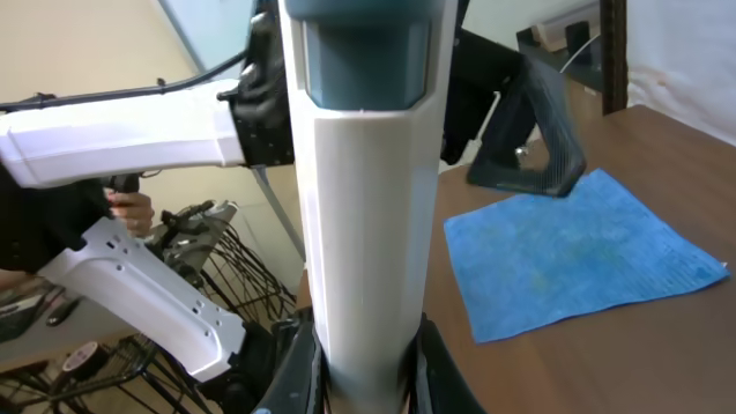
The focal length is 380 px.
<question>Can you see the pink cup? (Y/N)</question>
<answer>N.</answer>
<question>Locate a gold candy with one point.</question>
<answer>I can't tell, because I don't see any gold candy.</answer>
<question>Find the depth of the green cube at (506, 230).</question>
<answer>I can't find the green cube in this picture.</answer>
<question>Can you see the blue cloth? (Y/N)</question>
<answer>Y.</answer>
